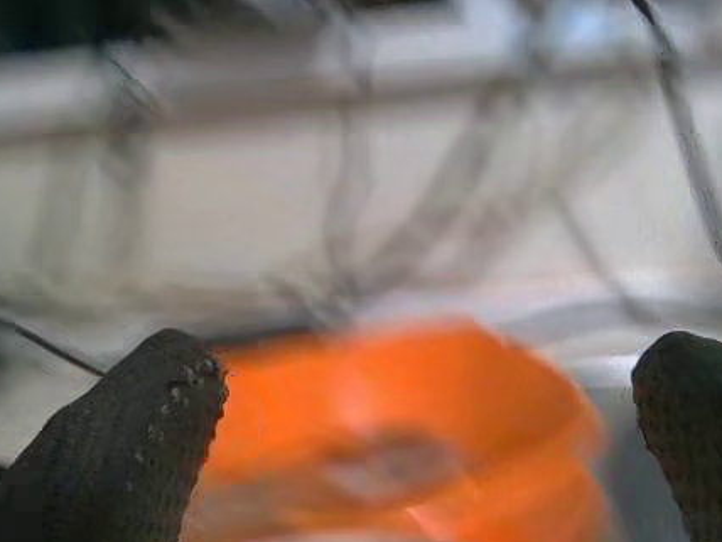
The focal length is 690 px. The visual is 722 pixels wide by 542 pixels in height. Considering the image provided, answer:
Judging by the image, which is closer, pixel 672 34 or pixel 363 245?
pixel 672 34

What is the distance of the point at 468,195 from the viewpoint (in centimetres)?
50.7

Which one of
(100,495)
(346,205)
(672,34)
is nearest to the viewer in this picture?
(100,495)

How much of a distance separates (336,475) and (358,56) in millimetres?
291

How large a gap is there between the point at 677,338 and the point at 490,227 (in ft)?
1.40

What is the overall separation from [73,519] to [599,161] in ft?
1.60

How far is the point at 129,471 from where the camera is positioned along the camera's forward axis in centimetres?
6.9

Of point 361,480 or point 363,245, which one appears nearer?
point 361,480

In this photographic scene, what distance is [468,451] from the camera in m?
0.34

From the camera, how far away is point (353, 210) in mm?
516

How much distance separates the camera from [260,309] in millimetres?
529

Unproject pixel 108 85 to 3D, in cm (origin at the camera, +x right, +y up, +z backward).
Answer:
(-17.8, 13.1, -49.3)

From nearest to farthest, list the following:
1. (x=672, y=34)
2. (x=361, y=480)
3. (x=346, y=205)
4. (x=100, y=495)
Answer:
(x=100, y=495) → (x=361, y=480) → (x=672, y=34) → (x=346, y=205)

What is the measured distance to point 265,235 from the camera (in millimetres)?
534

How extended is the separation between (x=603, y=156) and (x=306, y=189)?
8.61 inches

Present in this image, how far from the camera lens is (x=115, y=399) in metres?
0.08

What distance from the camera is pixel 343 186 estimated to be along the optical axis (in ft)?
1.69

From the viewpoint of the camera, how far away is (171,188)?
53.7cm

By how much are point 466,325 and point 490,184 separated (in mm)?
151

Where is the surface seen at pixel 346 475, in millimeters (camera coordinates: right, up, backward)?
(-6, -92, -297)

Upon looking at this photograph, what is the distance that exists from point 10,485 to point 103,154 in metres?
0.51

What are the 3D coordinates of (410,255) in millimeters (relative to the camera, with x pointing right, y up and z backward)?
(39, 11, -529)

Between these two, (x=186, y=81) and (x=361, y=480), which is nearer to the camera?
(x=361, y=480)
